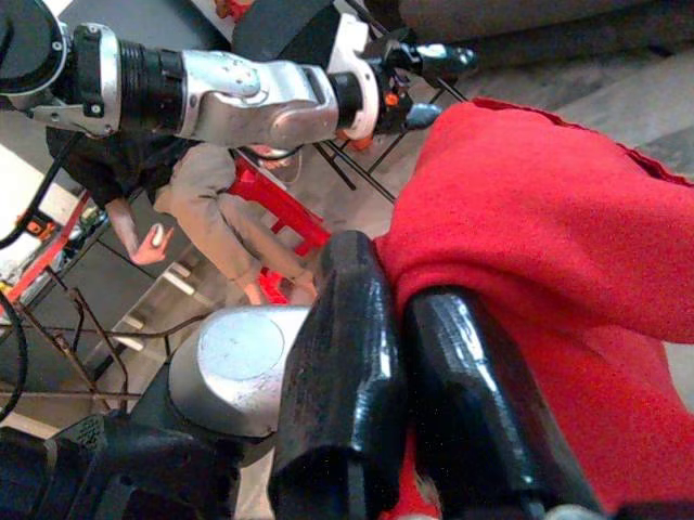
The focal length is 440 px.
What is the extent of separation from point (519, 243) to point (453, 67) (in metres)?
0.381

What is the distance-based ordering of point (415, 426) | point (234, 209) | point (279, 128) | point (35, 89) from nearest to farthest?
point (415, 426) → point (35, 89) → point (279, 128) → point (234, 209)

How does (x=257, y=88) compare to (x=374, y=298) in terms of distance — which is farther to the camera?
(x=257, y=88)

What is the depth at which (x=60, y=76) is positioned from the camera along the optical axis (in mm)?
275

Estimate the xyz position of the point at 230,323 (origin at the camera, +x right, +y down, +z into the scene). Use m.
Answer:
(-0.076, 0.045, 0.292)

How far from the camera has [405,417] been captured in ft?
0.199

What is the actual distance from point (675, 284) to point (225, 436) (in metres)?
0.272

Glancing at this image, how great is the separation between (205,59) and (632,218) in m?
0.317

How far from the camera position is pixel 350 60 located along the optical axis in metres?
0.375

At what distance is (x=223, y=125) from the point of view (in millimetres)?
326

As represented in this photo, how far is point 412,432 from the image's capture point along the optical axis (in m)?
0.063

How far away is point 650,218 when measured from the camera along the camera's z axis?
0.224ft

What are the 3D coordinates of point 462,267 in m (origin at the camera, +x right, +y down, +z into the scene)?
(0.019, 0.002, 0.069)

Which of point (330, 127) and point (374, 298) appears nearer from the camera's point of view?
point (374, 298)

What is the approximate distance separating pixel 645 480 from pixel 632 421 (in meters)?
0.013

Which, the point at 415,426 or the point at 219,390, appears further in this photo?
the point at 219,390

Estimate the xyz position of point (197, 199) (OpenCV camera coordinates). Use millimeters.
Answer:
(-364, -139, 1081)

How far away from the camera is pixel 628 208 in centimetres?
6.9

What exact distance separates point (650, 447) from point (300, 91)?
1.054 feet

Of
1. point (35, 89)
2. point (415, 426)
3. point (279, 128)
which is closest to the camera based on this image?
point (415, 426)

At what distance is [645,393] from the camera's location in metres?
0.080

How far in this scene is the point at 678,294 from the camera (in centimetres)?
7.0

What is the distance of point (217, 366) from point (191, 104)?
182mm
